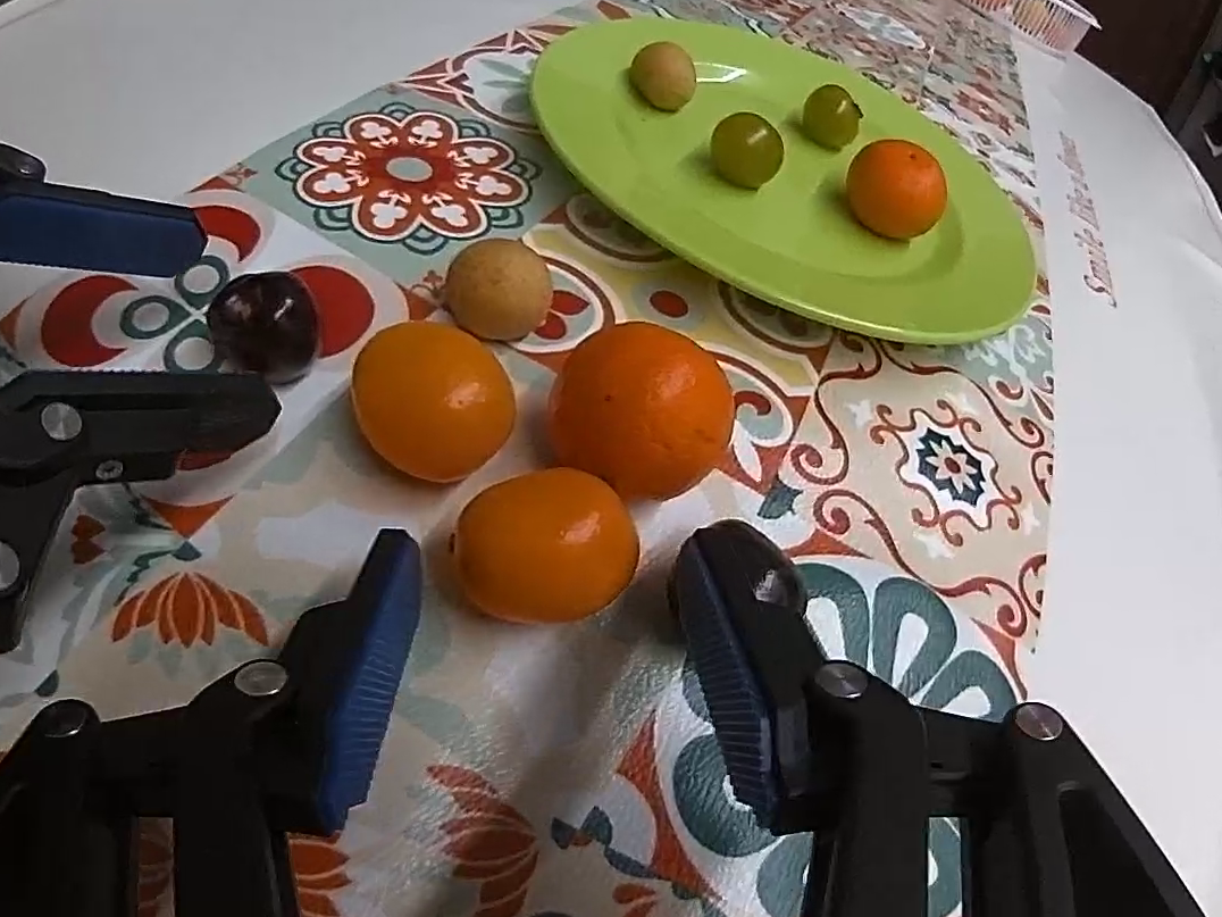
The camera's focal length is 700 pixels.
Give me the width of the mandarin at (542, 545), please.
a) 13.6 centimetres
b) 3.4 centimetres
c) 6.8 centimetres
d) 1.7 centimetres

b

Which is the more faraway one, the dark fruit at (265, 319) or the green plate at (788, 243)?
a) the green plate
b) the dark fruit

a

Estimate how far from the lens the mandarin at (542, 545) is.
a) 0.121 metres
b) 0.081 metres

a

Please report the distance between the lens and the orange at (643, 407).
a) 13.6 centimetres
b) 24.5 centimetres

a

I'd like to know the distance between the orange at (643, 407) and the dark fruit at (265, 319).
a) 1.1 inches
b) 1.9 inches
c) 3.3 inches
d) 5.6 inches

c

